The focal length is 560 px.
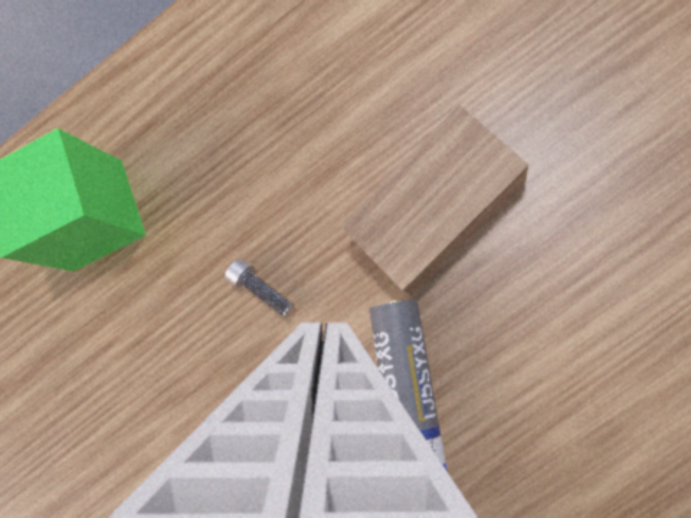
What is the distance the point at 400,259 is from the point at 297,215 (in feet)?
0.21

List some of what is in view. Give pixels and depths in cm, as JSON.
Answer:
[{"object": "battery", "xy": [408, 366], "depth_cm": 22.1}, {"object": "bolt", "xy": [258, 287], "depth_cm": 25.6}, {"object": "block", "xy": [59, 203], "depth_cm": 24.8}]

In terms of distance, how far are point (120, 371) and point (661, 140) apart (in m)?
0.27

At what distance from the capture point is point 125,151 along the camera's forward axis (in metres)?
0.30

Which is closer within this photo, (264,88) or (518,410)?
(518,410)

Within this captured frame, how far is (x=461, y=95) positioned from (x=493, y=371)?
0.408 ft

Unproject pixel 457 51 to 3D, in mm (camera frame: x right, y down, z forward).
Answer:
(52, -97, 259)

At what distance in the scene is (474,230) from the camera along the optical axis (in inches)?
9.44

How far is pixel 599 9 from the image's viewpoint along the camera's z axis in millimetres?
244

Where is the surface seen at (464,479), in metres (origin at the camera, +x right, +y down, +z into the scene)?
(0.049, 0.091, 0.228)

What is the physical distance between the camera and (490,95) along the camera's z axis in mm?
251

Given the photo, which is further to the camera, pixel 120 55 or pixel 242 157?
pixel 120 55

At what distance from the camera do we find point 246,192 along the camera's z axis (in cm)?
27.5

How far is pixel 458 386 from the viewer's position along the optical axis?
0.23 metres

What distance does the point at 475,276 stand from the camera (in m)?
0.24

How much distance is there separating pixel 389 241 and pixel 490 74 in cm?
9.4

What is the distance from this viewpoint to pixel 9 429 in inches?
11.38
